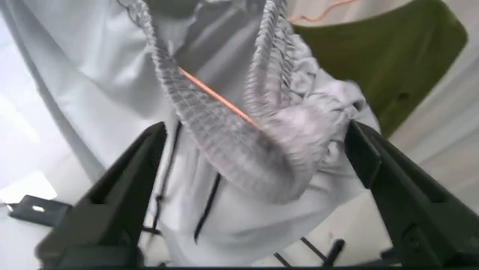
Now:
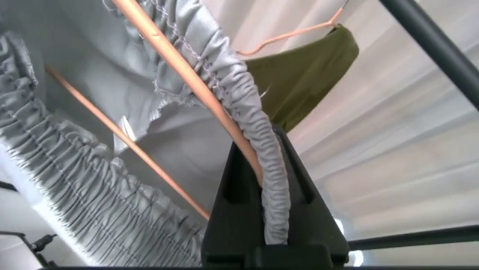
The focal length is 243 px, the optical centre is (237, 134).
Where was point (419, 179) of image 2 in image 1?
out of view
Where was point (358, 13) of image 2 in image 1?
out of view
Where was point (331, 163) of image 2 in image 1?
[404, 136]
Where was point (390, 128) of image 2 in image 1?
[470, 78]
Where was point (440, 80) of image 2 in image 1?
out of view
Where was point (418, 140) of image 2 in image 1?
out of view
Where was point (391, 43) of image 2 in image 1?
out of view
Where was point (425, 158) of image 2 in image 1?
out of view
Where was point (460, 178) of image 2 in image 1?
out of view
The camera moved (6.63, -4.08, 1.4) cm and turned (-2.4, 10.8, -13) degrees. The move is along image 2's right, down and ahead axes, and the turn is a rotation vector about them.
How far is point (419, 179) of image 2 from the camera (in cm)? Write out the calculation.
In image 1: out of view, so can't triangulate
Depth by eye ≈ 100.3 cm
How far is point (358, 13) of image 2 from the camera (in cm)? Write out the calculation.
In image 1: out of view, so can't triangulate
Depth by eye ≈ 90.6 cm
